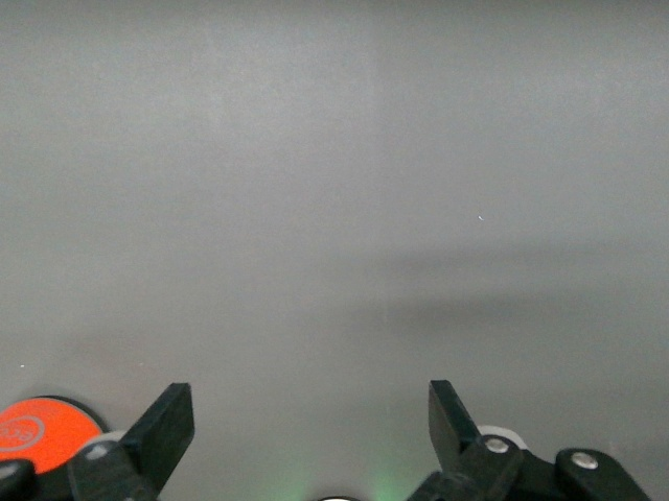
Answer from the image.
Operator: Okay, the surface at (87, 47) versus the surface at (488, 346): which one's closer to the camera? Reply in plain English.
Robot: The surface at (87, 47) sits closer.
Operator: In this picture, how far from the camera is the surface at (544, 236), in cm? Reply in plain English.
Robot: It's roughly 56.4 centimeters from the lens.
Operator: Judge whether the surface at (349, 206) lies more than 26 centimeters away from the camera. Answer yes or no.
Robot: yes
Operator: Between the surface at (522, 50) and the surface at (524, 44), what's the distance, in cm? Reply in plain English.
Robot: Around 0.8 centimeters, point to point.
Operator: What is the distance between the camera and the surface at (222, 380), in cm? Reply in plain English.
Robot: Its depth is about 61.4 centimeters.
Operator: depth from camera for the surface at (524, 44)
(in cm) Reply in plain English.
Robot: 50.5 centimeters or so.
Operator: Range to the surface at (522, 50), in cm? Reply in plain English.
Robot: 50.7 centimeters or so.
Operator: What's the 3D distance the surface at (488, 346) to the surface at (349, 206), in cm? Reply in plain English.
Robot: Roughly 29.5 centimeters.
